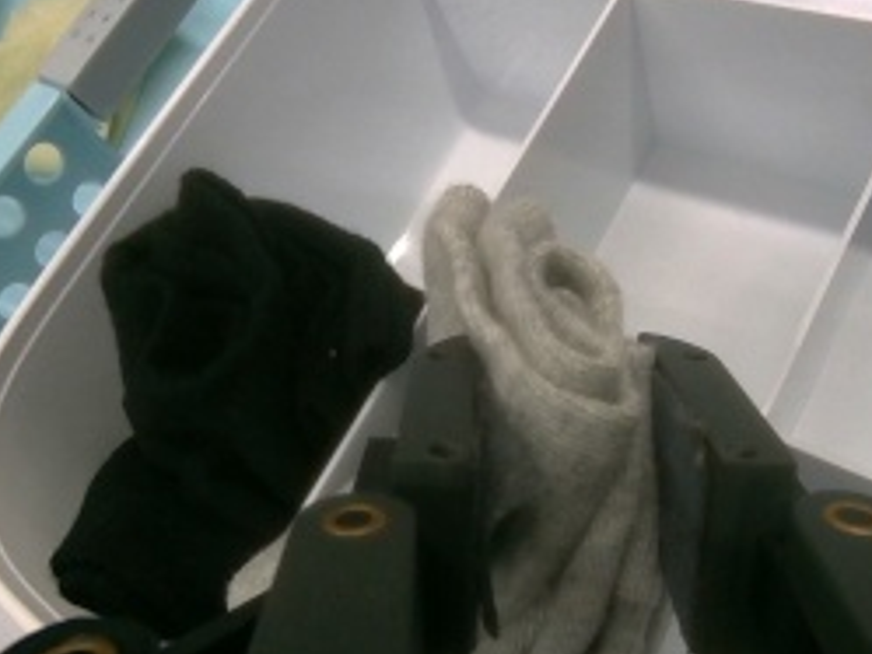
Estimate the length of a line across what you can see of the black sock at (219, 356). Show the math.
Actual size ~ 7.5 cm
Edges: (60, 581), (317, 218)
Size in the image = sqrt((317 - 60)**2 + (581 - 218)**2) = 445 px
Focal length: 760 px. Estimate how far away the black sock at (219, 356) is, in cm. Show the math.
Depth = focal length * actual size / size in the image = 760 * 7.5 / 445 = 12.8 cm
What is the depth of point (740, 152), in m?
0.184
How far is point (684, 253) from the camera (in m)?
0.188
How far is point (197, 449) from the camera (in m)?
0.144
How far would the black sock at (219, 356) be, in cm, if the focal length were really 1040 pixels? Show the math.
Depth = focal length * actual size / size in the image = 1040 * 7.5 / 445 = 17.5 cm
